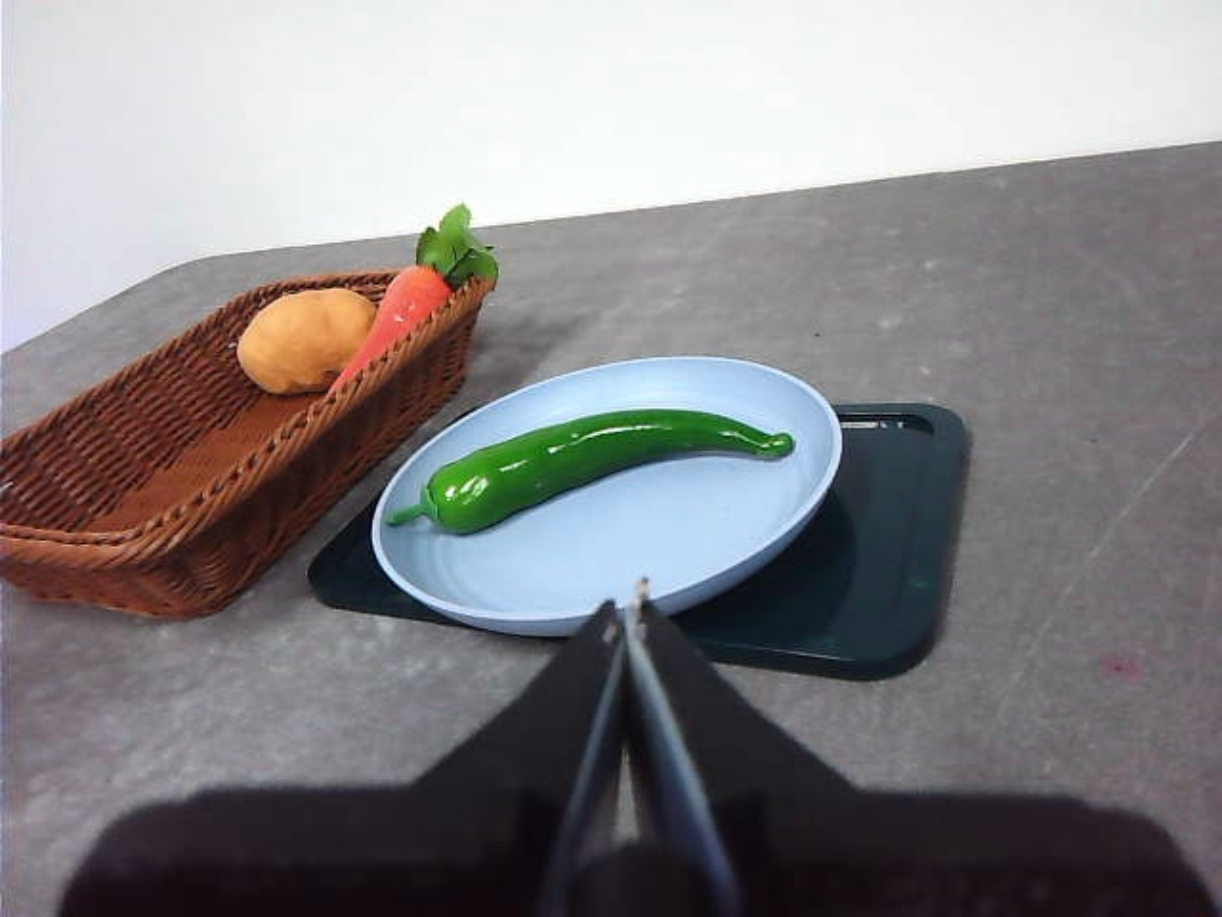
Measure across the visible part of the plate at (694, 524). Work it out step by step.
True size ≈ 19.1 cm
Edges: (372, 541), (840, 449)
Size in the image = √((840 - 372)² + (541 - 449)²) = 477 px
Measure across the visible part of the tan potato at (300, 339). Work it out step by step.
True size ≈ 7.8 cm
Edges: (263, 389), (339, 288)
Size in the image = √((339 - 263)² + (389 - 288)²) = 126 px
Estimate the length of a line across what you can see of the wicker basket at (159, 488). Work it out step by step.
True size ≈ 27.4 cm
Edges: (14, 584), (486, 295)
Size in the image = √((486 - 14)² + (584 - 295)²) = 553 px
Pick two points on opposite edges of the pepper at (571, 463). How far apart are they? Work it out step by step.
True size ≈ 14.6 cm
Edges: (421, 500), (742, 422)
Size in the image = √((742 - 421)² + (500 - 422)²) = 330 px
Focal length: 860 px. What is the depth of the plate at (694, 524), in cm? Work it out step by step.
Depth = focal length · true size / size in the image = 860 · 19.1 / 477 = 34.4 cm
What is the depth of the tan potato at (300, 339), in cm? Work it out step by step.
Depth = focal length · true size / size in the image = 860 · 7.8 / 126 = 53.2 cm
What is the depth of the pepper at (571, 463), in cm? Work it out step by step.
Depth = focal length · true size / size in the image = 860 · 14.6 / 330 = 38.0 cm
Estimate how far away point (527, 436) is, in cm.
38.7
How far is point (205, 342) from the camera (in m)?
0.536
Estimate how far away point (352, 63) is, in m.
0.791
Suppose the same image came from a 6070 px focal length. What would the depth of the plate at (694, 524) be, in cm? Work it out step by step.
Depth = focal length · true size / size in the image = 6070 · 19.1 / 477 = 243.1 cm
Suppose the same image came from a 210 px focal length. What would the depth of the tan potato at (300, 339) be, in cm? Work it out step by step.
Depth = focal length · true size / size in the image = 210 · 7.8 / 126 = 13.0 cm
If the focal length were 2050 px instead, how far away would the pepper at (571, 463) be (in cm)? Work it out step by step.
Depth = focal length · true size / size in the image = 2050 · 14.6 / 330 = 90.7 cm
